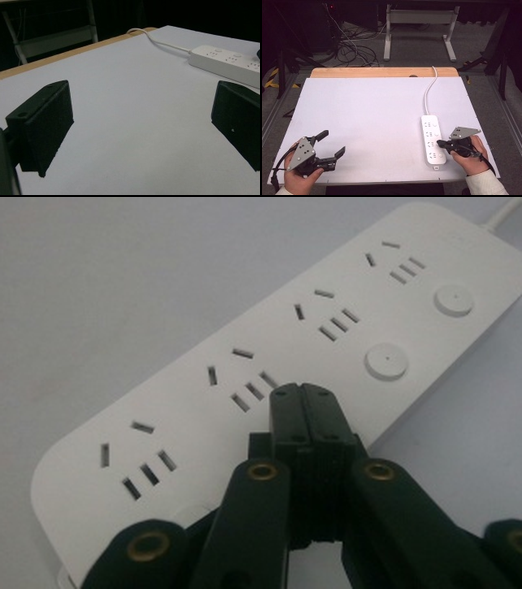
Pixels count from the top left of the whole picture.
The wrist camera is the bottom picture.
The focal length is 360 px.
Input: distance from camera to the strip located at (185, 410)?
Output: about 11.6 cm
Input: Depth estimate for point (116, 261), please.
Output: about 18.9 cm
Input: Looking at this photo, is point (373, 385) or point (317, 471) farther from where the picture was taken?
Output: point (373, 385)
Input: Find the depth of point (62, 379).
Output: about 15.5 cm
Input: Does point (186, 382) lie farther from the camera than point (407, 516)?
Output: yes
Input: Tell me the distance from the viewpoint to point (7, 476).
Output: about 13.5 cm
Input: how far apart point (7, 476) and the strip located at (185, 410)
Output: about 8.0 cm
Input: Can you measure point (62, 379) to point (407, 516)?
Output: about 15.0 cm
